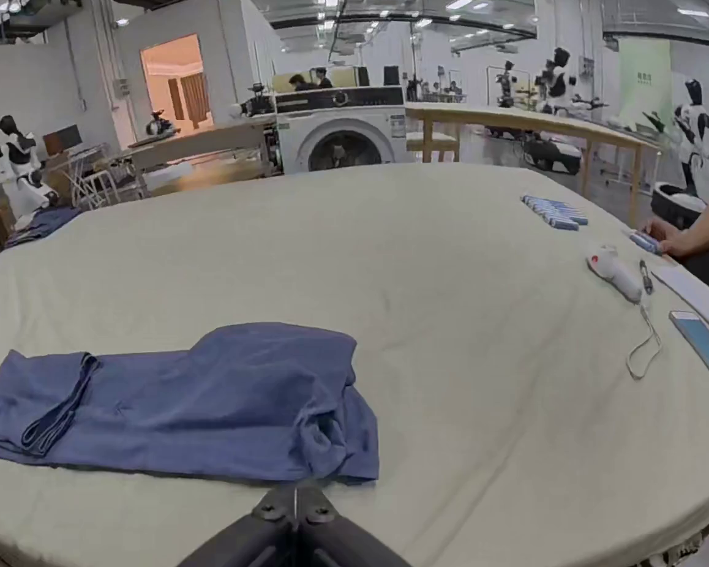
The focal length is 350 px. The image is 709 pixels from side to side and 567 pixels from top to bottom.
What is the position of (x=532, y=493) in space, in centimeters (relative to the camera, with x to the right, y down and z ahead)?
(14.6, 15.3, 21.7)

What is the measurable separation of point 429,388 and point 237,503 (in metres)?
0.196

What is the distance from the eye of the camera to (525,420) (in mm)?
277

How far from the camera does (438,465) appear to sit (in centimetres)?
24.3

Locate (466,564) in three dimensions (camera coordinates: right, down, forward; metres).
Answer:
(0.085, 0.180, 0.175)

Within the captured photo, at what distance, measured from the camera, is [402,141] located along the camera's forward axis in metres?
1.575

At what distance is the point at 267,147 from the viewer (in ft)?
5.737

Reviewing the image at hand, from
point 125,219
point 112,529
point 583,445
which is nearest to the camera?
point 112,529

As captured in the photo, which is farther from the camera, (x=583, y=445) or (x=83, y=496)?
(x=583, y=445)

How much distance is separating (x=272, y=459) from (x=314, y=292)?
0.251 meters

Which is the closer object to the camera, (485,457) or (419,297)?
(485,457)

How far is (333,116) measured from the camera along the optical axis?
1481mm

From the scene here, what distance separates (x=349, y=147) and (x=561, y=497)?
63.20 inches

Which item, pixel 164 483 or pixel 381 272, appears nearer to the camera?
pixel 164 483

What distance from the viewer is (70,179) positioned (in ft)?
11.259

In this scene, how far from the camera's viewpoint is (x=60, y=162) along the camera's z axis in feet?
12.117

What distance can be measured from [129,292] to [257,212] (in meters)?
0.374

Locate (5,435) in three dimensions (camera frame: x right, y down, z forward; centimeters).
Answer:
(-37.0, 15.0, 21.4)

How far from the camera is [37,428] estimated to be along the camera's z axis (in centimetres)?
22.8

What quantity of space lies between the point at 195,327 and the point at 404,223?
432 millimetres

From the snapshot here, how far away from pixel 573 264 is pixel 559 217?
0.219m

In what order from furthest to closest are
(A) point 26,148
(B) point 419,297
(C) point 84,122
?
(C) point 84,122, (A) point 26,148, (B) point 419,297

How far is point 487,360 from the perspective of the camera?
344 mm
